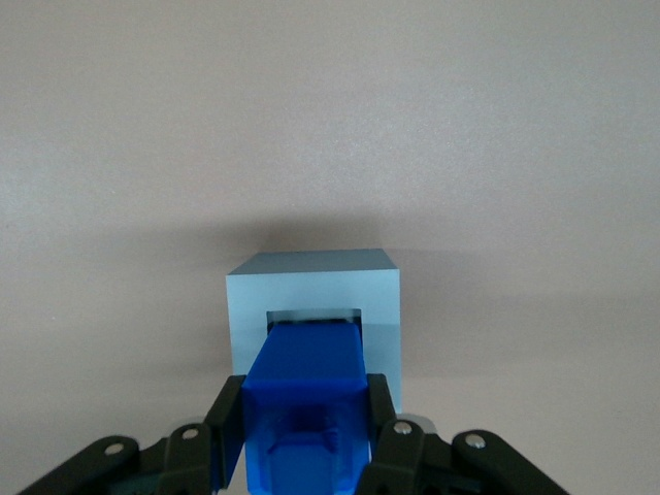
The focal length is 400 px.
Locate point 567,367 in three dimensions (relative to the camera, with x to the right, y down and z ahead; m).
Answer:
(0.173, 0.089, 0.292)

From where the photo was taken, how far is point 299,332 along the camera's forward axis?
19.4 cm

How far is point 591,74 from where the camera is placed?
26.4cm

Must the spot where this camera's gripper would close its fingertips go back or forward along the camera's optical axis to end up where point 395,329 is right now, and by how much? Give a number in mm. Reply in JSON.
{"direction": "forward", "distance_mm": 54}

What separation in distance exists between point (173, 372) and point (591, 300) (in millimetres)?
312

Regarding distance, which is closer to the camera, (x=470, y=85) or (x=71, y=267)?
(x=470, y=85)

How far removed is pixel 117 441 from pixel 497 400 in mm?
271

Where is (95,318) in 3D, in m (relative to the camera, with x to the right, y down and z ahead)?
(-0.177, 0.052, 0.291)

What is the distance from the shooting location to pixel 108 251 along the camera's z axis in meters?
0.284

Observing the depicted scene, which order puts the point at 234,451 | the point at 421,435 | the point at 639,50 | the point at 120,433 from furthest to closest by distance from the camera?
1. the point at 120,433
2. the point at 639,50
3. the point at 234,451
4. the point at 421,435

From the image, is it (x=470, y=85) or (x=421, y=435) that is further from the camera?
(x=470, y=85)

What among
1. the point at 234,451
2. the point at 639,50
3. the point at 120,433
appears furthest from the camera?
the point at 120,433

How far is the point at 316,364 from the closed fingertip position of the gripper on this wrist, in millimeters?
8

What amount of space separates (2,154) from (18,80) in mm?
51

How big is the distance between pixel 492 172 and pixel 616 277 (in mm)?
119

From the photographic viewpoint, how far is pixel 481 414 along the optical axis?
0.298 meters

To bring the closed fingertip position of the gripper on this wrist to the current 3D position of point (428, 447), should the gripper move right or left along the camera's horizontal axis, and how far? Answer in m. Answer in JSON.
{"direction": "right", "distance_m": 0.034}

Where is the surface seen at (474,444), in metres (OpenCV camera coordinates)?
(0.035, 0.049, 0.097)

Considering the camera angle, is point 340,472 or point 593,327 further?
point 593,327

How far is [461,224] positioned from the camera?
27.9 centimetres

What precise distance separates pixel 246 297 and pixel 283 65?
159mm

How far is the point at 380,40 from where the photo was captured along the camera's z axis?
26.2 cm

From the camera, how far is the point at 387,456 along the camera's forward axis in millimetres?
94

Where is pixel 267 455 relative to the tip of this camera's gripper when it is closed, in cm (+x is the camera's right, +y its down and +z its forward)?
(-1.2, 1.5, -2.5)

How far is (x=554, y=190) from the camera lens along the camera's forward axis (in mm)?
275

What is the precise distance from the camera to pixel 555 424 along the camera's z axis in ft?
0.980

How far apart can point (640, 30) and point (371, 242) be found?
0.739 feet
